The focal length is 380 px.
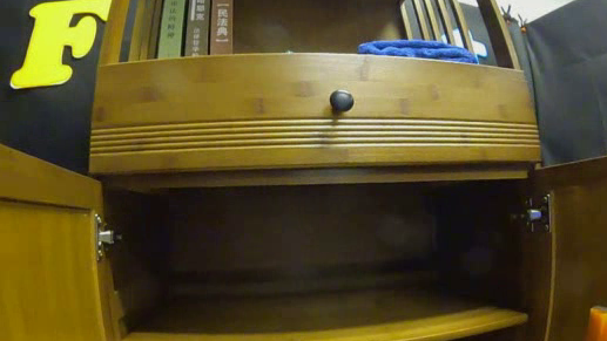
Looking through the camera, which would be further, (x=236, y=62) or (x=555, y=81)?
(x=555, y=81)

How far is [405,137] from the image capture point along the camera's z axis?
415mm

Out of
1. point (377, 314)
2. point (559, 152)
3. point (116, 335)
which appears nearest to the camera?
point (116, 335)

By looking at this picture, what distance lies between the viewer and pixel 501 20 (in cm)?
47.0

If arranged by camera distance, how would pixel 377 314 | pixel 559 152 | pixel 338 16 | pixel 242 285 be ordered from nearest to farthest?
pixel 377 314 < pixel 242 285 < pixel 338 16 < pixel 559 152

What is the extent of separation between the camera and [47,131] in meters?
0.753

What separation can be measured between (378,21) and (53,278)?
0.960 meters

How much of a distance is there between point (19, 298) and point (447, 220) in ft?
2.326

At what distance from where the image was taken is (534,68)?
3.860ft

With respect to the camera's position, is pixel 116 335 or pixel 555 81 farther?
pixel 555 81

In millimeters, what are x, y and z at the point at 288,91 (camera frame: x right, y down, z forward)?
(-16, -101, 417)

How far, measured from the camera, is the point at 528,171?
1.416 feet

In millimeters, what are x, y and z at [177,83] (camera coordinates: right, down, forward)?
(-143, -116, 406)

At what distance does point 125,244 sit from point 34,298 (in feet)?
0.833

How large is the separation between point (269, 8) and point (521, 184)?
749mm

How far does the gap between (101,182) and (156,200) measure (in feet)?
0.911

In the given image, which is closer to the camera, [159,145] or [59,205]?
[59,205]

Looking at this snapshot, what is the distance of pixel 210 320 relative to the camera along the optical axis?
1.673 ft

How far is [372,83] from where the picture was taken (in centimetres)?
42.9

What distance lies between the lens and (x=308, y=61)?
1.411ft

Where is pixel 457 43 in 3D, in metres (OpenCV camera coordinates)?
(0.305, -0.286, 0.661)

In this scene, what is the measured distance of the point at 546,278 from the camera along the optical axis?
0.383 m

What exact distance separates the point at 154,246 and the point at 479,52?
3.769 feet
